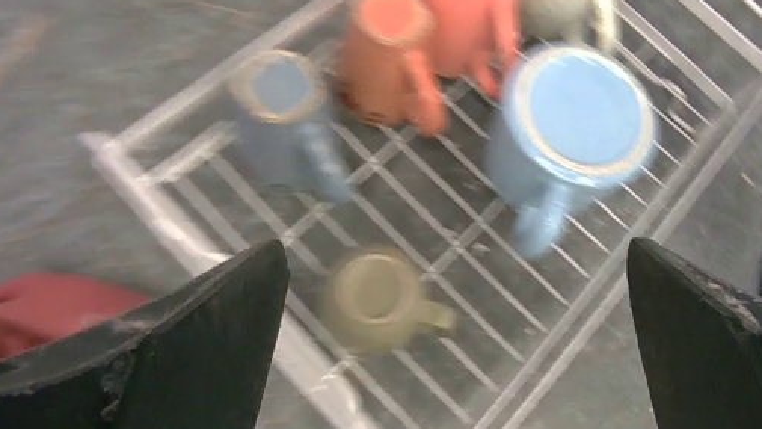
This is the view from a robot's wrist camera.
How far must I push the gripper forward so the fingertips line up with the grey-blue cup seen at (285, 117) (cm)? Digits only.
15.1
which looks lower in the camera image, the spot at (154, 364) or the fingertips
the spot at (154, 364)
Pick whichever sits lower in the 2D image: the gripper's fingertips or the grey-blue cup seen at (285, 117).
the gripper's fingertips
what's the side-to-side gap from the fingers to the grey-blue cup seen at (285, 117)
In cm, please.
left by 9.4
